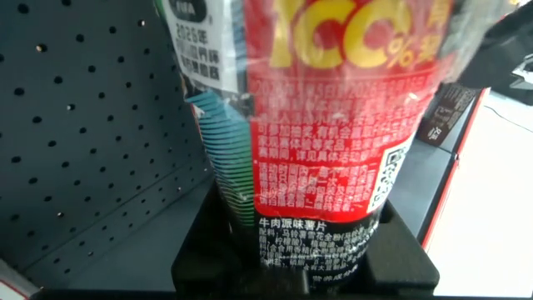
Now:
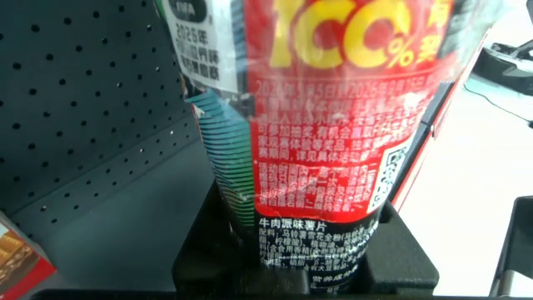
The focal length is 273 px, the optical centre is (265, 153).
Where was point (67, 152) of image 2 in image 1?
[83, 199]
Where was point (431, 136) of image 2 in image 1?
[457, 166]
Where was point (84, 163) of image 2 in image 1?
[101, 209]
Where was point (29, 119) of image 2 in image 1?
[46, 171]
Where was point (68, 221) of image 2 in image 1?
[82, 269]
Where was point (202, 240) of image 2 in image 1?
on the gripper
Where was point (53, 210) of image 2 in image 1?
[67, 260]
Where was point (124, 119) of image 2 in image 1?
[142, 160]
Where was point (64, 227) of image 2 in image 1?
[78, 277]
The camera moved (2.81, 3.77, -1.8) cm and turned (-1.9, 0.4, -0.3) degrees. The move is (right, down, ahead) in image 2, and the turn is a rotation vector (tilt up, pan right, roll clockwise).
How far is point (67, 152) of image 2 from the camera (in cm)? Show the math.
Same point in image 1: (83, 199)
Lens distortion: small
Corrected for the turn = (83, 199) rotated by (1.9, -0.4, 0.3) degrees = (81, 189)
Shift in y = 189 - 152 = 37 px
Pixels from centre = 189 - 153 = 36 px
Depth = (focal length * move down - pixels from centre * move ahead) / shift = (273 * 3.77 - 36 * (-1.8)) / 37 = (1029.21 - (-64.8)) / 37 = 1094.01 / 37 = 29.6 cm
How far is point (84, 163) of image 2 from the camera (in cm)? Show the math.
Same point in image 1: (101, 209)
Lens distortion: small
Corrected for the turn = (101, 209) rotated by (1.9, -0.4, 0.3) degrees = (99, 199)
Shift in y = 199 - 163 = 36 px
Pixels from centre = 199 - 153 = 46 px
Depth = (focal length * move down - pixels from centre * move ahead) / shift = (273 * 3.77 - 46 * (-1.8)) / 36 = (1029.21 - (-82.8)) / 36 = 1112.01 / 36 = 30.9 cm
